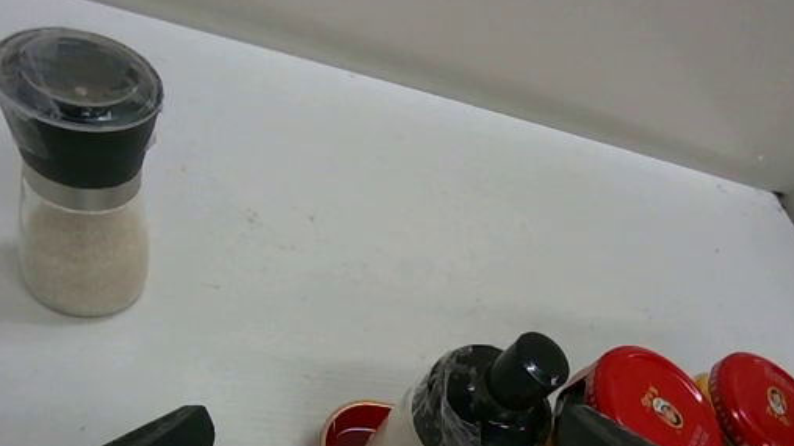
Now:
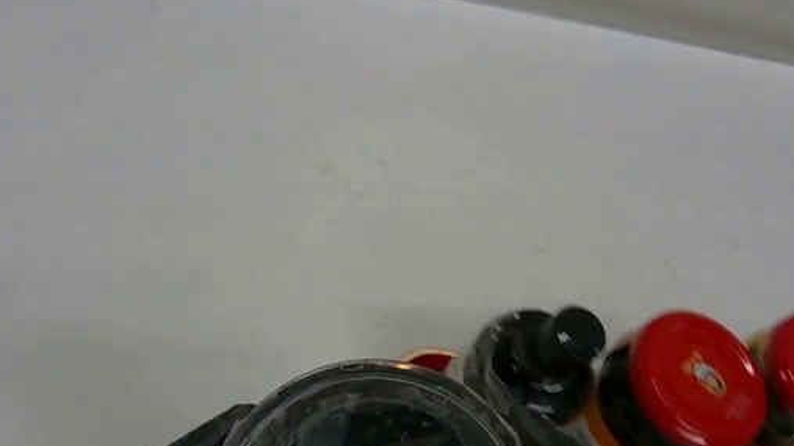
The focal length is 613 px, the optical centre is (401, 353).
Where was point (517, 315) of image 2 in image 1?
[470, 349]
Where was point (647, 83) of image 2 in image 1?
[559, 167]
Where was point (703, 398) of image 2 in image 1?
[665, 432]
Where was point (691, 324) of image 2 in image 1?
[643, 358]
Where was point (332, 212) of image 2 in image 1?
[260, 262]
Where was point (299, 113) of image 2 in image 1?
[226, 165]
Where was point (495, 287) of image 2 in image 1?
[429, 343]
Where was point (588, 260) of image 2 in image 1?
[518, 321]
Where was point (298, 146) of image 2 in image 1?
[224, 196]
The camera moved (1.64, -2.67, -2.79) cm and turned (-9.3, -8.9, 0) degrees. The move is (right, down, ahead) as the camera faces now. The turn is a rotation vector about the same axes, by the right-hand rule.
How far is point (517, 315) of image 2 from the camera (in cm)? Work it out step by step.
Match in image 1: (470, 349)
Lens distortion: small
With the camera's turn undone = (470, 349) rotated by (9.3, 8.9, 0) degrees = (571, 247)
Parallax in y = 247 - 315 = -68 px
Pixels from centre = 247 - 353 = -106 px
Depth = (focal length * move down - pixels from centre * move ahead) / parallax = (613 * (-2.67) - (-106) * (-2.79)) / (-68) = (-1636.71 - 295.74) / (-68) = -1932.45 / (-68) = 28.4 cm
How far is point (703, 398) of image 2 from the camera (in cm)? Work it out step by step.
Match in image 1: (665, 432)
Lens distortion: small
With the camera's turn undone = (665, 432) rotated by (9.3, 8.9, 0) degrees = (784, 334)
Parallax in x = 784 - 703 = 81 px
Pixels from centre = 784 - 401 = 383 px
Depth = (focal length * move right - pixels from centre * move ahead) / parallax = (613 * 1.64 - 383 * (-2.79)) / 81 = (1005.32 - (-1068.57)) / 81 = 2073.89 / 81 = 25.6 cm
